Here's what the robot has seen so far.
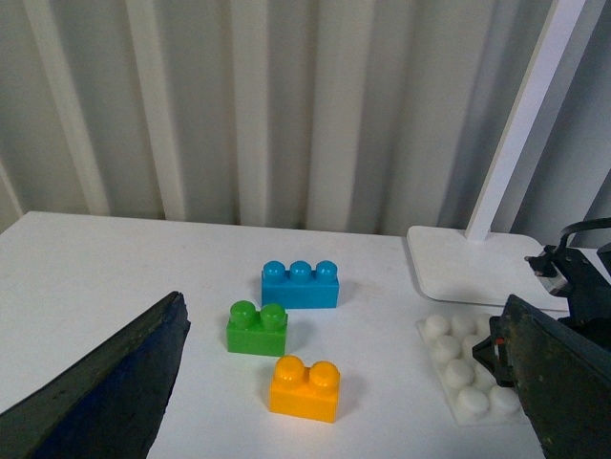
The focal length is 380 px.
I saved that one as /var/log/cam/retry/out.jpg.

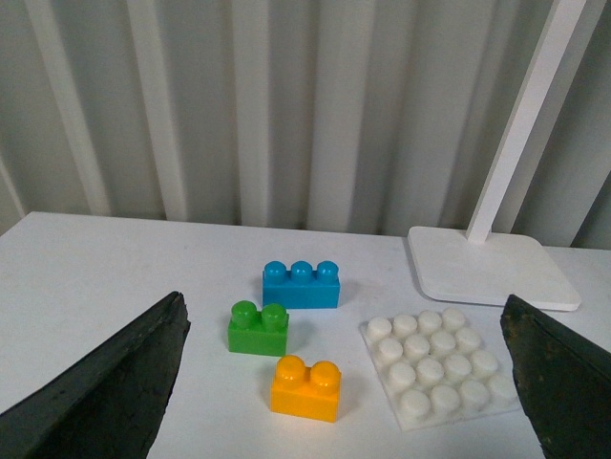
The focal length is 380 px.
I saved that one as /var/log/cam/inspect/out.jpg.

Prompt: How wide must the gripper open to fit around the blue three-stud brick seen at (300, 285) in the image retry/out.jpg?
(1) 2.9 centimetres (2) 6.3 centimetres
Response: (2)

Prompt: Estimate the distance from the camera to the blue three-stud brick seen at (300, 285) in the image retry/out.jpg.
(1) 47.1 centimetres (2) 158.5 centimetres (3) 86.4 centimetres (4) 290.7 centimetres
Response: (1)

